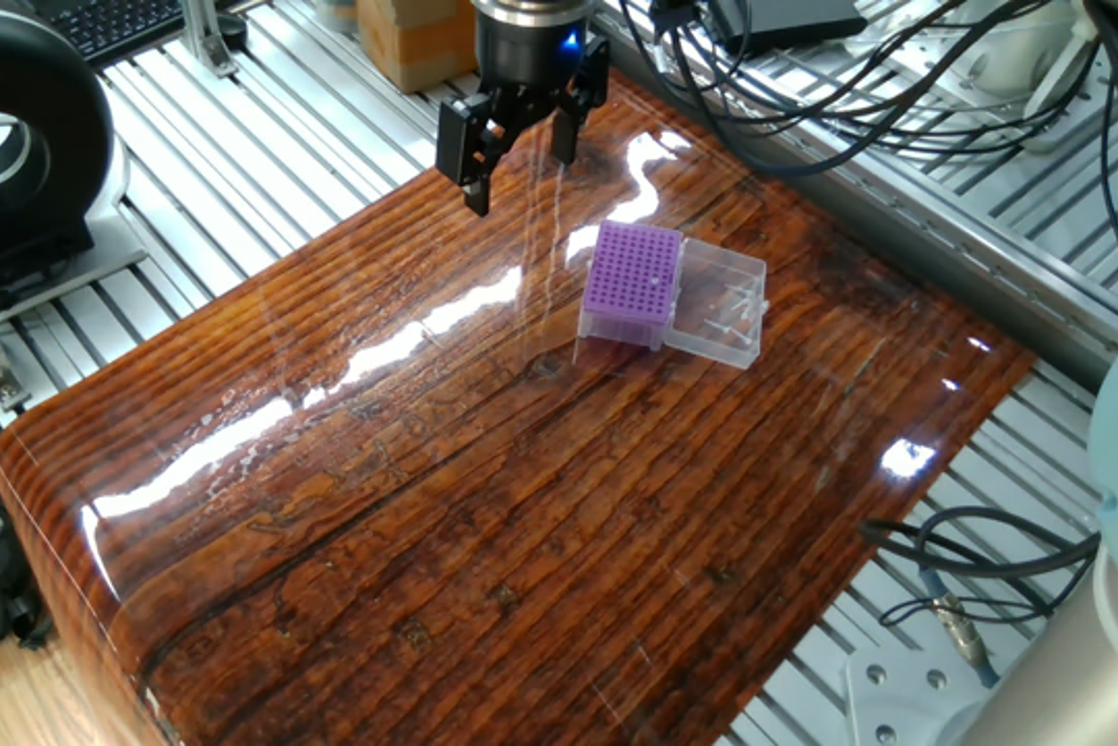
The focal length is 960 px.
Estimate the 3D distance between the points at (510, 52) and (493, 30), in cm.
1.7
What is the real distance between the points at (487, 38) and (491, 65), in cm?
1.8
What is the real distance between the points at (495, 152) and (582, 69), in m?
0.101
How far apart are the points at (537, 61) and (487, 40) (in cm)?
3.6
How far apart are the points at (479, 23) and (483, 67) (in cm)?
2.9
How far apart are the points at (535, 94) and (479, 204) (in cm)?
9.1
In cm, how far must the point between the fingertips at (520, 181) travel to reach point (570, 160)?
4.4
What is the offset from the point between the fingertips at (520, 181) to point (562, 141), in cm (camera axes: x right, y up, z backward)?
3.2, 3.2, -0.5
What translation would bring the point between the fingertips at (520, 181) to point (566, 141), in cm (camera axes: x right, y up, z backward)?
3.5, 3.1, -0.1
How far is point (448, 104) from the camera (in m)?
0.639
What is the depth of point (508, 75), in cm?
63.0
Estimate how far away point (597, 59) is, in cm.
69.1
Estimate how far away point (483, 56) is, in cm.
63.5
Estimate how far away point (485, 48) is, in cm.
62.8
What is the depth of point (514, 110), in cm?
66.1
